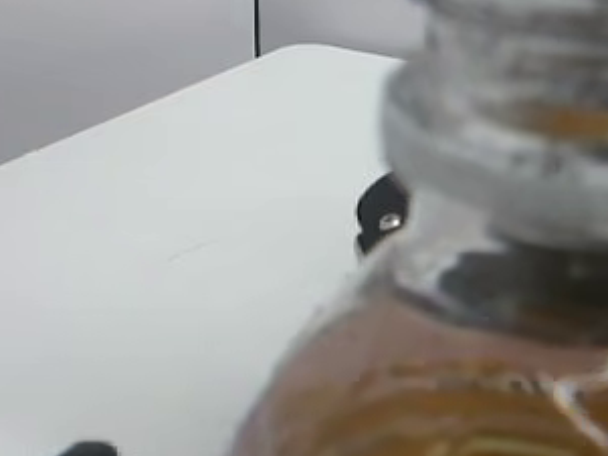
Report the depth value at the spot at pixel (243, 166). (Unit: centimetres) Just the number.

56.7

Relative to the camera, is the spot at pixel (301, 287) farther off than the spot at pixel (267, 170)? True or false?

false

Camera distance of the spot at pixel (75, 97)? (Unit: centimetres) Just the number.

73.4

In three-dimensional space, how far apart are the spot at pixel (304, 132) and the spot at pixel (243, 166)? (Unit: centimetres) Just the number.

6.6

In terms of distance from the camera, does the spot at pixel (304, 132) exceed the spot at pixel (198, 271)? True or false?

true

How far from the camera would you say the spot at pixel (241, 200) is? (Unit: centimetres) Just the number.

52.6

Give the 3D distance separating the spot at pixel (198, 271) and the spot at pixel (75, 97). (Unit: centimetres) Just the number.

31.8

